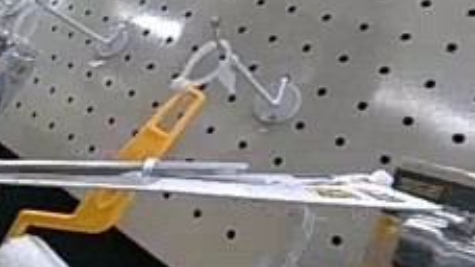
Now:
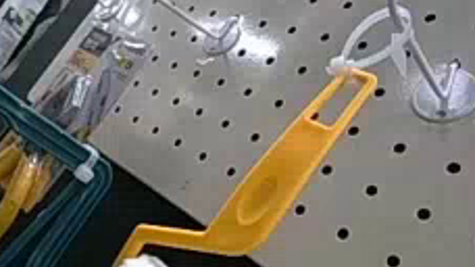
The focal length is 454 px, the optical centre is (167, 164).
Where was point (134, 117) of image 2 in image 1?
[33, 113]
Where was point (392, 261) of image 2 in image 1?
[230, 235]
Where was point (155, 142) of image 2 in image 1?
[51, 136]
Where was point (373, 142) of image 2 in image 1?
[225, 140]
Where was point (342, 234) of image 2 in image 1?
[197, 214]
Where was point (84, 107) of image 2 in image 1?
out of view
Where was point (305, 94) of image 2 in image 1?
hidden
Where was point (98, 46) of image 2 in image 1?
out of view
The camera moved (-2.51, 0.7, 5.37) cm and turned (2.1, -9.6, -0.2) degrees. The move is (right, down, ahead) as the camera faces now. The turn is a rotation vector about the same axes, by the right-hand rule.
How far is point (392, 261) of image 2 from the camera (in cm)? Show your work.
Same point in image 1: (230, 235)
Lens distortion: small
With the camera's turn undone = (230, 235) rotated by (-2.1, 9.6, 0.2) degrees = (311, 256)
Shift in x = 311 - 392 = -81 px
Pixels from centre = 311 - 167 = 144 px
Depth = (focal length * move right - pixels from centre * move ahead) / shift = (454 * (-2.51) - 144 * 5.37) / (-81) = (-1139.54 - 773.28) / (-81) = -1912.82 / (-81) = 23.6 cm
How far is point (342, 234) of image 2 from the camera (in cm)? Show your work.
Same point in image 1: (197, 214)
Lens distortion: small
With the camera's turn undone = (197, 214) rotated by (-2.1, 9.6, 0.2) degrees = (275, 233)
Shift in x = 275 - 342 = -67 px
Pixels from centre = 275 - 167 = 108 px
Depth = (focal length * move right - pixels from centre * move ahead) / shift = (454 * (-2.51) - 108 * 5.37) / (-67) = (-1139.54 - 579.96) / (-67) = -1719.5 / (-67) = 25.7 cm
